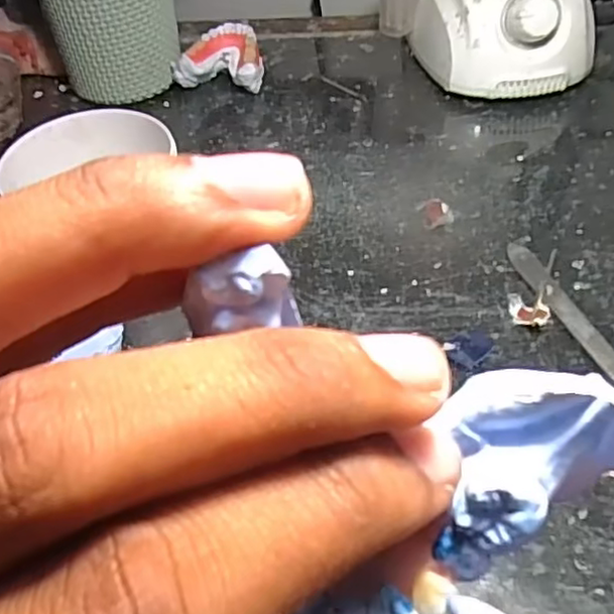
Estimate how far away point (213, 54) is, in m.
0.480
